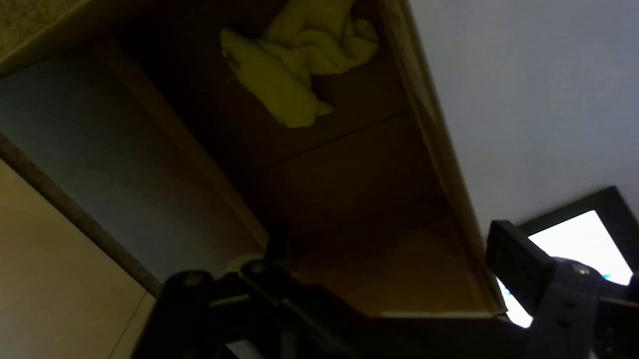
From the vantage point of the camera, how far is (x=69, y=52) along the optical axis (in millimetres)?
393

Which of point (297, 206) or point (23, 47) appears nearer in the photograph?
point (23, 47)

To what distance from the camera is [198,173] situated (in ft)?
1.752

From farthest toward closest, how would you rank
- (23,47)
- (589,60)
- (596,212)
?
(596,212)
(589,60)
(23,47)

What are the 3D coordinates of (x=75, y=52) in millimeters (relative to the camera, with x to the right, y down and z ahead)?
(-269, -141, 400)

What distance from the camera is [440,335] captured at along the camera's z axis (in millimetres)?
89

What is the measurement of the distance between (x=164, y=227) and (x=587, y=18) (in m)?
0.614

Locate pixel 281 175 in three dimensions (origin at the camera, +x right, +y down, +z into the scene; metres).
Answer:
(-0.072, -0.011, 0.649)

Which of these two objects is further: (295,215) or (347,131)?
(295,215)

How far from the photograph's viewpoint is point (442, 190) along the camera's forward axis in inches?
25.43

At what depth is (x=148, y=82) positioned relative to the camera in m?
0.473

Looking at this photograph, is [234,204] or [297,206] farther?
[297,206]

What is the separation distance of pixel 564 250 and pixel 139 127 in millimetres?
757

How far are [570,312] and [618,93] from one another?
23.64 inches

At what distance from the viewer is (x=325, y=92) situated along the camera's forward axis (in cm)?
55.6

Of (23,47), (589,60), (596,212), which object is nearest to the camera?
(23,47)

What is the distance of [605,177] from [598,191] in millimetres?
29

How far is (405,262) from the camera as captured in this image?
58.9 cm

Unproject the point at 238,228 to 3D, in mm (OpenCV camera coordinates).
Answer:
(-134, 76, 592)

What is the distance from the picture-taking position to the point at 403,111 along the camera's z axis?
56.7cm

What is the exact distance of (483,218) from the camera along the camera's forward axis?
0.685 metres

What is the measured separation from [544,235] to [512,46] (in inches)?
14.59

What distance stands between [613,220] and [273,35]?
0.662 metres
